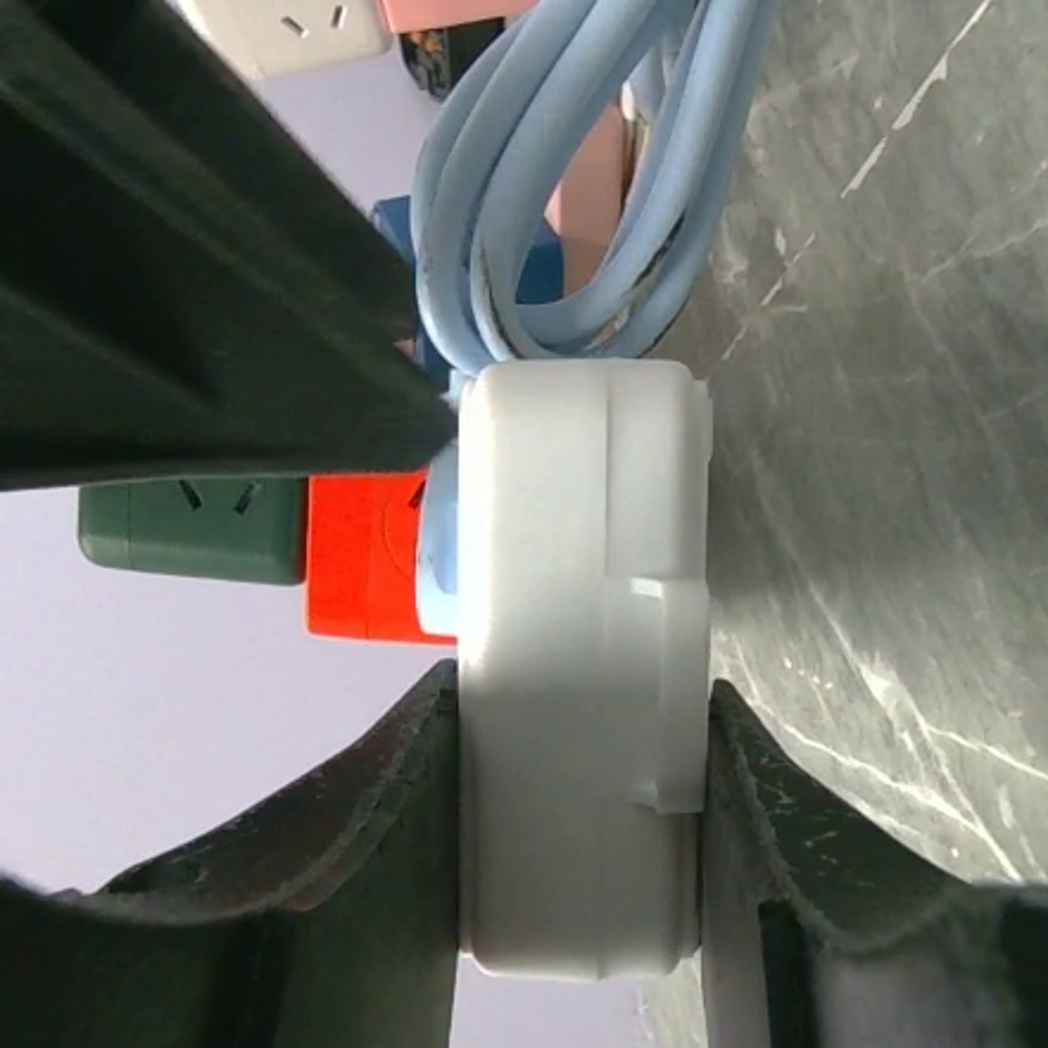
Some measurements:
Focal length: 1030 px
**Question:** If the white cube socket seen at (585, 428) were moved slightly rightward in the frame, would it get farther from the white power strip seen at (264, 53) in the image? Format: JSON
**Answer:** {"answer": "yes"}

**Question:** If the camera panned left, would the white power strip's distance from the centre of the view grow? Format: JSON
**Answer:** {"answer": "no"}

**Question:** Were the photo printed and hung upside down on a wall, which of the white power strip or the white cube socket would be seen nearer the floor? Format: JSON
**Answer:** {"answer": "the white power strip"}

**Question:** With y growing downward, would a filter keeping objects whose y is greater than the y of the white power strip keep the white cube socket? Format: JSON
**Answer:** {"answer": "yes"}

